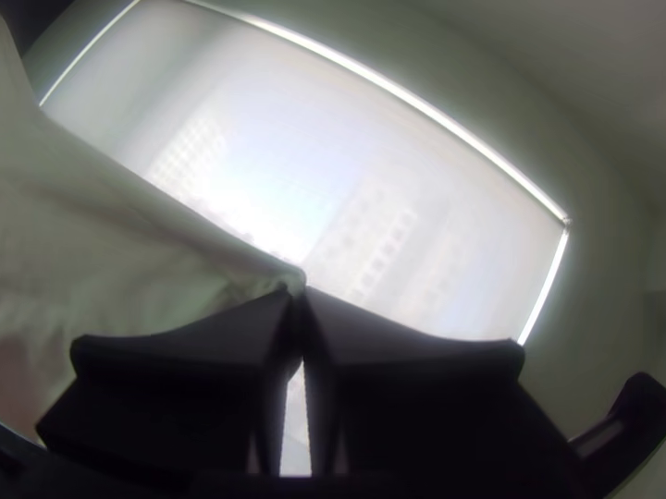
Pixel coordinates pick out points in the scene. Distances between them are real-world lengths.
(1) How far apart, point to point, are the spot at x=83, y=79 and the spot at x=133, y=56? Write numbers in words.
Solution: Twenty-four centimetres
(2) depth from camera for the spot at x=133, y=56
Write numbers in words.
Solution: Eighty-two centimetres
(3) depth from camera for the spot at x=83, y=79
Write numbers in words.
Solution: Eighty centimetres
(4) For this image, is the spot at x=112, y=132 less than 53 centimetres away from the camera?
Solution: No
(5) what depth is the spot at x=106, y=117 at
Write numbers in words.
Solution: Seventy-nine centimetres
